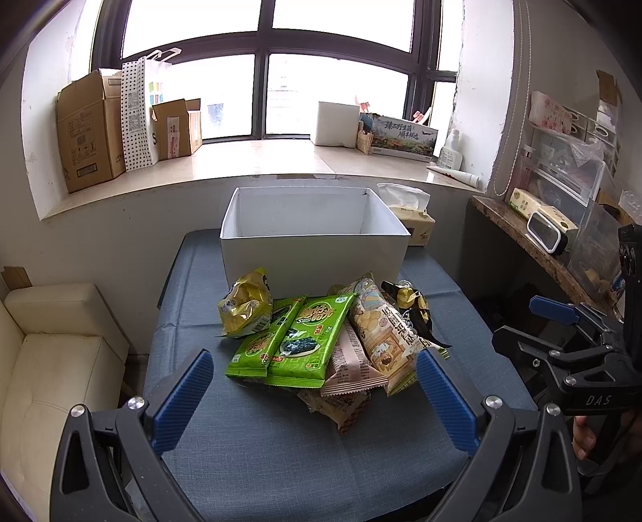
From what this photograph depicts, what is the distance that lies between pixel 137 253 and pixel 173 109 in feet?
1.577

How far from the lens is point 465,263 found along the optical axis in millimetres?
877

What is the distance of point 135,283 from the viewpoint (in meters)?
0.605

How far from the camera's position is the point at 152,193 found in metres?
0.467

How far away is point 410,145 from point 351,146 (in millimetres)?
240

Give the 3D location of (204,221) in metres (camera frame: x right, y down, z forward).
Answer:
(-0.277, -0.140, 0.553)

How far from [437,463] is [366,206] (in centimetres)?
50.7

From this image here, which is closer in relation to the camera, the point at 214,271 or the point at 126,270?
the point at 214,271

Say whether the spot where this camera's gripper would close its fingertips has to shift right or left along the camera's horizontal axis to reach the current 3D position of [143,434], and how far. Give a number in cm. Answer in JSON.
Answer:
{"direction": "left", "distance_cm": 5.2}

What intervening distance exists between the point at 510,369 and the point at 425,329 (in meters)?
0.242

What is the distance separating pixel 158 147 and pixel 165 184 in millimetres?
353

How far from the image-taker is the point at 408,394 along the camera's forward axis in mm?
288

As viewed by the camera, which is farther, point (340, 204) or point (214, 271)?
point (340, 204)

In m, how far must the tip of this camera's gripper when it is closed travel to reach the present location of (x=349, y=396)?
0.177

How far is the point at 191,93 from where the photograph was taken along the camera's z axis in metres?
0.725

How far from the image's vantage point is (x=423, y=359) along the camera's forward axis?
101mm

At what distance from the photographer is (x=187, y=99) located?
2.405 ft

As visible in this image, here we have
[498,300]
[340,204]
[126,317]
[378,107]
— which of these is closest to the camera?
[340,204]

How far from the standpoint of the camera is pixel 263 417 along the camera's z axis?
25.6 centimetres

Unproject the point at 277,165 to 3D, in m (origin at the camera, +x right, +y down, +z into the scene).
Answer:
(-0.100, -0.290, 0.582)

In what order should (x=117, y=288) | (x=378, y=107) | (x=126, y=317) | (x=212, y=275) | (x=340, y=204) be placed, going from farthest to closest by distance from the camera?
(x=378, y=107) > (x=126, y=317) > (x=117, y=288) > (x=340, y=204) > (x=212, y=275)

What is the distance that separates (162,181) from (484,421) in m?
0.680

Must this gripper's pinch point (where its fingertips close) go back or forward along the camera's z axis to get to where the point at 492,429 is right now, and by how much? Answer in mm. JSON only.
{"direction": "back", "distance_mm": 79}

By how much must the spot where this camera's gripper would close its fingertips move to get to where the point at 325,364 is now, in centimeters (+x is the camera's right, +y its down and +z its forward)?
(0.9, 5.3, 11.1)

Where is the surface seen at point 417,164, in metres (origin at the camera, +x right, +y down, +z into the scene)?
(0.383, -0.432, 0.807)

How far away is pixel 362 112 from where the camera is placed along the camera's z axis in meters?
0.848

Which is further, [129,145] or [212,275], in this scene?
[129,145]
